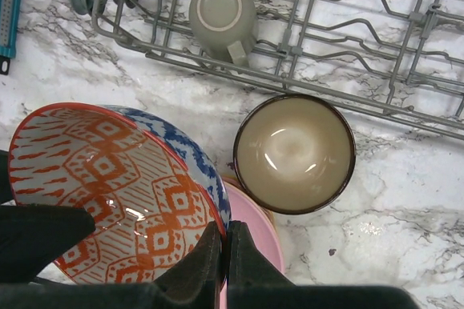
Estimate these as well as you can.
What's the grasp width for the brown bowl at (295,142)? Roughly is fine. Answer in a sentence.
I'd put it at 11 cm.
